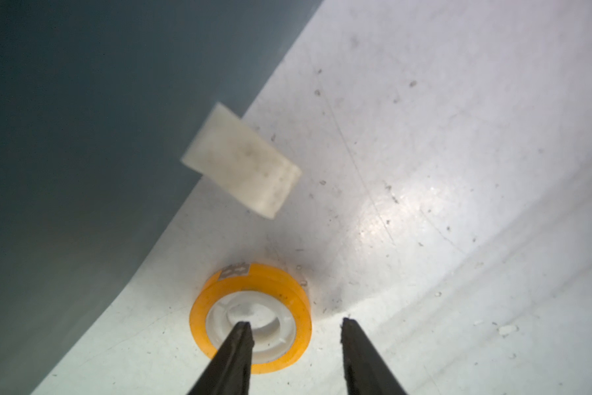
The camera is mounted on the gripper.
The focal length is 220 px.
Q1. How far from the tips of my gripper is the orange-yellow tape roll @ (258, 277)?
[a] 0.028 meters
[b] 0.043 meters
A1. a

